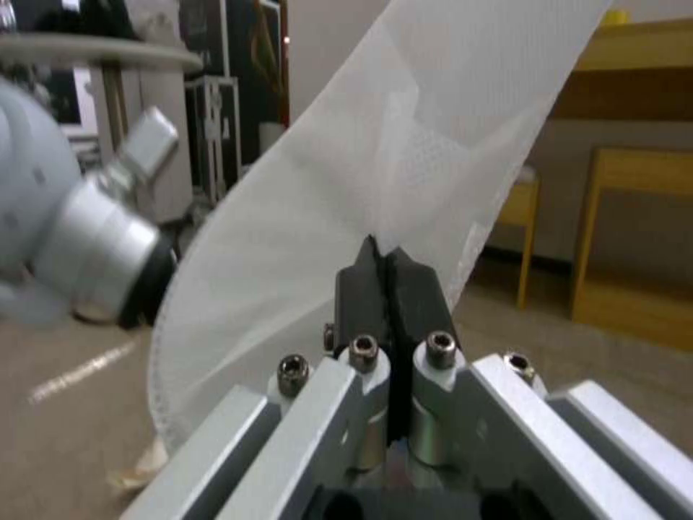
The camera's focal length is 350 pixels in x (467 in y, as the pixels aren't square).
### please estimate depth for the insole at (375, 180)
Approx. 15 cm.

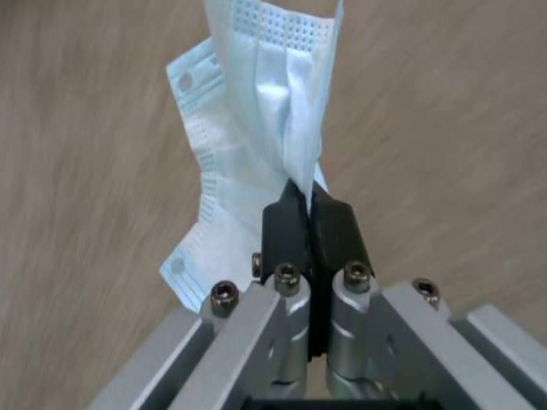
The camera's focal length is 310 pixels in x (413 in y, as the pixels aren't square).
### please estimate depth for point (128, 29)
Approx. 25 cm.

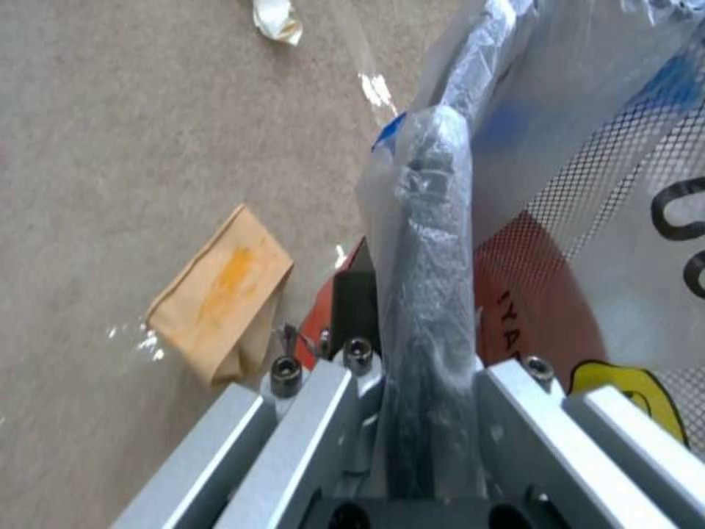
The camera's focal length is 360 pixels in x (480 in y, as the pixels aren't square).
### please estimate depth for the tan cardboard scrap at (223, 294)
Approx. 35 cm.

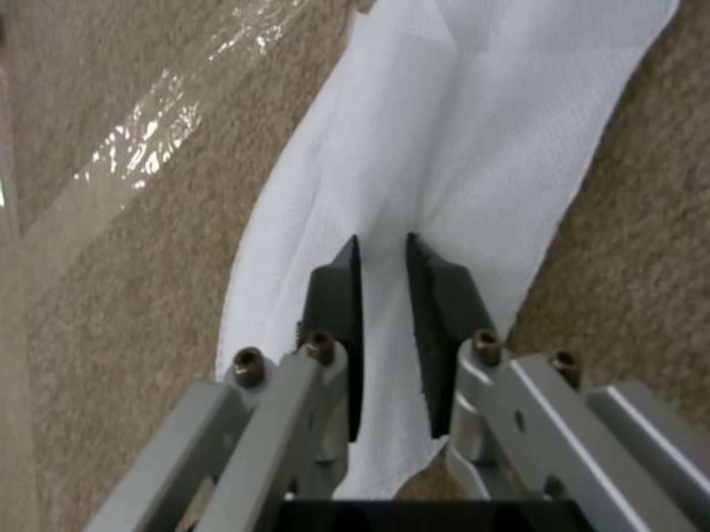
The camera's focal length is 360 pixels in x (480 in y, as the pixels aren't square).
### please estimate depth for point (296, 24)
Approx. 16 cm.

